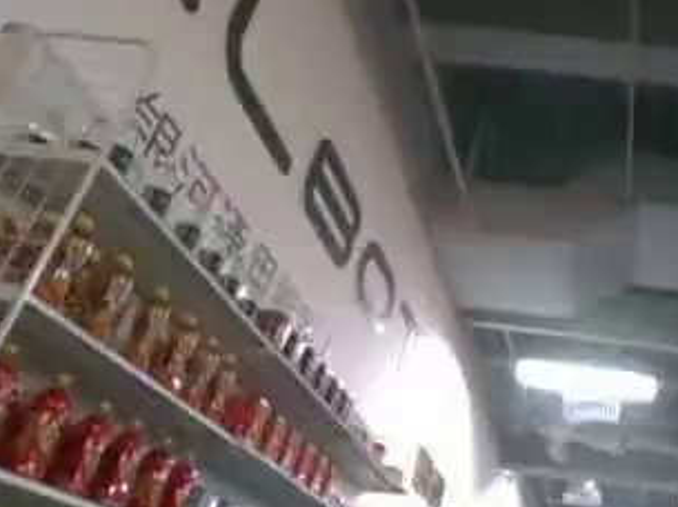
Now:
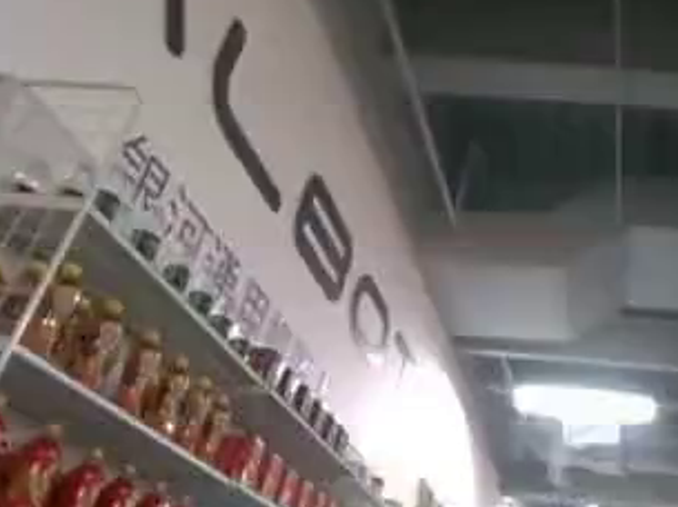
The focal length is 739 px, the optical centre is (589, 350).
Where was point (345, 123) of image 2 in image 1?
[357, 88]
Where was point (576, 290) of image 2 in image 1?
[583, 266]
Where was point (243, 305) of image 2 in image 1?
[251, 266]
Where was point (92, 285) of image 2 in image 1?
[103, 239]
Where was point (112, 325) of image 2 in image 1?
[122, 280]
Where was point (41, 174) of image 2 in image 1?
[55, 126]
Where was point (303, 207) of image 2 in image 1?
[312, 171]
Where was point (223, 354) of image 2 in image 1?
[231, 314]
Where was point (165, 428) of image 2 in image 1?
[172, 384]
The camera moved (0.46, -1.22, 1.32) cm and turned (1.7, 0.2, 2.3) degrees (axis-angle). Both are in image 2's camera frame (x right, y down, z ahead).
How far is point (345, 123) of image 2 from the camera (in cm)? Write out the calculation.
Match in image 1: (357, 88)
Lens distortion: small
With the camera's turn undone = (357, 88) rotated by (-1.7, -0.2, -2.3) degrees = (347, 122)
Parallax in x = 347 - 345 = 2 px, too small to triangulate
Estimated depth ≈ 355.6 cm
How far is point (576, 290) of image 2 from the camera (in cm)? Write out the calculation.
Match in image 1: (583, 266)
Lens distortion: small
With the camera's turn undone = (583, 266) rotated by (-1.7, -0.2, -2.3) degrees = (578, 288)
Parallax in x = 578 - 576 = 2 px, too small to triangulate
Estimated depth ≈ 509.5 cm
